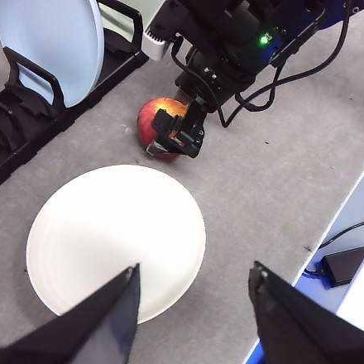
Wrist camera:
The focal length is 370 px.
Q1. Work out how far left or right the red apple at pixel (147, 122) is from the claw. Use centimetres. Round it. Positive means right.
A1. -6

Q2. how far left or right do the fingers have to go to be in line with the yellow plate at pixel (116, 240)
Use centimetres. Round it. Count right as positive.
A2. -9

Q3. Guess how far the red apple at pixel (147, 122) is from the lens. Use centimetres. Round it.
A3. 47

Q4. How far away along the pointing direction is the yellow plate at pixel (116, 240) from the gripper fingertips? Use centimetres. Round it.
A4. 29

